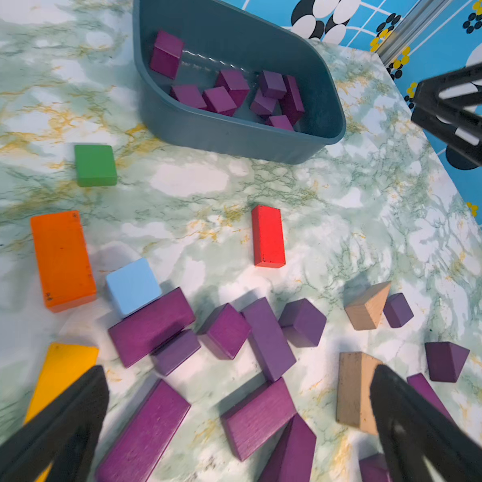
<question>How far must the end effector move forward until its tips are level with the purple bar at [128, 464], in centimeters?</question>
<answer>2.6 centimeters from the fingertips.</answer>
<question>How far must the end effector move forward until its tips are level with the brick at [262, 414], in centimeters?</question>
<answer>6.7 centimeters from the fingertips.</answer>
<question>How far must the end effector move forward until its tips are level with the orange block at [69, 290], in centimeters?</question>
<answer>7.8 centimeters from the fingertips.</answer>
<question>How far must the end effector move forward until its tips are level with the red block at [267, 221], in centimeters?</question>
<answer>19.8 centimeters from the fingertips.</answer>
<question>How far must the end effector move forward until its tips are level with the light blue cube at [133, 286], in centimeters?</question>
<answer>9.3 centimeters from the fingertips.</answer>
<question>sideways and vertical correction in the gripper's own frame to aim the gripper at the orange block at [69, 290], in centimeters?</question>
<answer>Move the gripper 10.8 centimeters left and 2.7 centimeters down.</answer>
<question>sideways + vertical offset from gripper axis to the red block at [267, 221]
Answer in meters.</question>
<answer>Aligning the claw with the red block at [267, 221] in the end effector's frame takes 0.036 meters right and 0.039 meters down.</answer>
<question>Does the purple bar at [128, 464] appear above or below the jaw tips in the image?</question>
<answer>In the image, the purple bar at [128, 464] is below the jaw tips.</answer>
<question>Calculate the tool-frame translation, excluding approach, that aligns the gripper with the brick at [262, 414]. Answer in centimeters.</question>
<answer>Aligning the claw with the brick at [262, 414] in gripper coordinates takes 2.3 centimeters right and 13.6 centimeters down.</answer>
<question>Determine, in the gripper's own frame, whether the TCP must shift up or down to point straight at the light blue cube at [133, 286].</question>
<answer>Move down.</answer>
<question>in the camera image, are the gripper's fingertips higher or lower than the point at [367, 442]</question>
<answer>In the camera image, the gripper's fingertips appear higher than the point at [367, 442].</answer>
